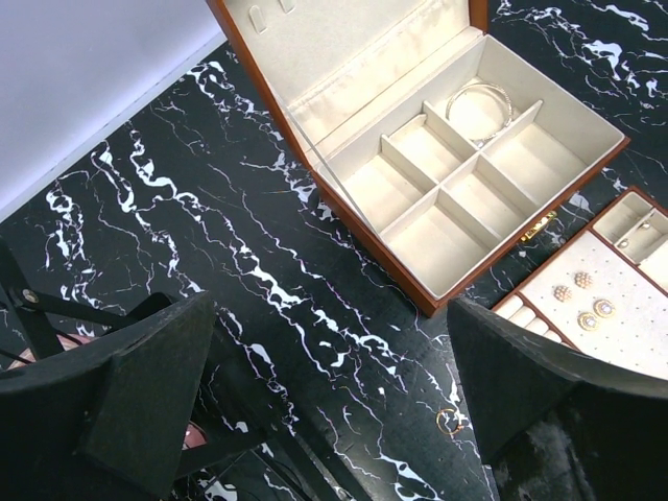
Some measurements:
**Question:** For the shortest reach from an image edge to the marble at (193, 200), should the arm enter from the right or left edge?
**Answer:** Left

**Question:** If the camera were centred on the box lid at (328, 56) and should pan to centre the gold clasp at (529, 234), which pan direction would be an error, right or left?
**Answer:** Left

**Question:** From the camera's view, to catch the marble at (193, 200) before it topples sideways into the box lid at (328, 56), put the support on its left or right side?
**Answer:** Right

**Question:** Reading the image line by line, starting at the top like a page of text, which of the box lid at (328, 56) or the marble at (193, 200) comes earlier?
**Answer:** The box lid

